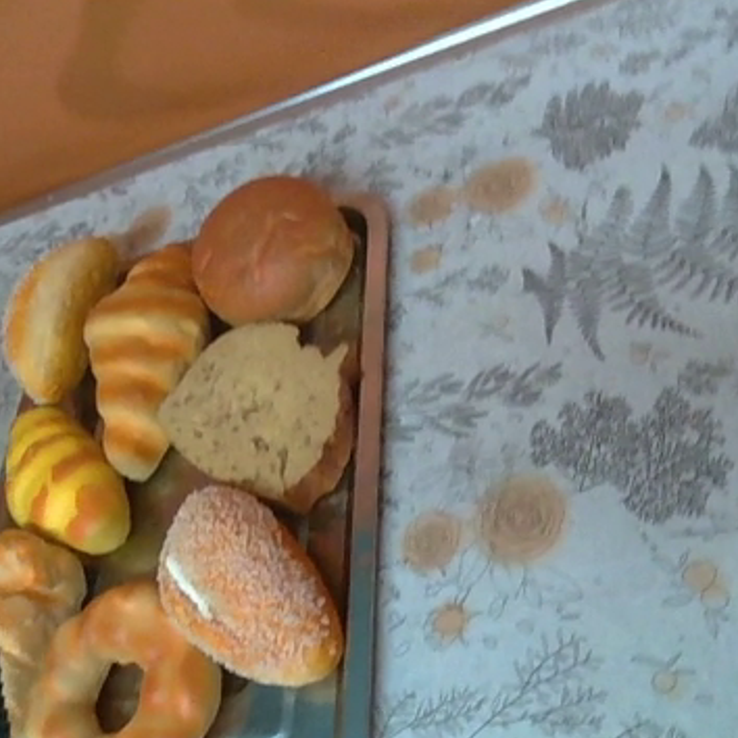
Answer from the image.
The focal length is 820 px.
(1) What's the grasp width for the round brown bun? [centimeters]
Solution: Around 9.3 centimeters
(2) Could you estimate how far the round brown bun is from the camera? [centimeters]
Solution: Around 43.3 centimeters
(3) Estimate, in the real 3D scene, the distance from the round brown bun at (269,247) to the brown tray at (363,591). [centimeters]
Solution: Around 18.9 centimeters
